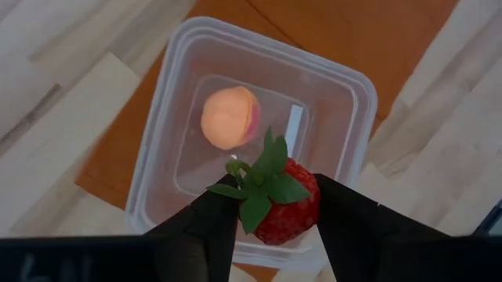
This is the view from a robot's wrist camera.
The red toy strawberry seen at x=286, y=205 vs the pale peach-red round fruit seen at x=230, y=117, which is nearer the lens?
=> the red toy strawberry
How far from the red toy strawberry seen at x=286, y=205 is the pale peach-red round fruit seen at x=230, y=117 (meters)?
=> 0.130 meters
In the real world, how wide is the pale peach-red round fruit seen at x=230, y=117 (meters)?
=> 0.053 meters
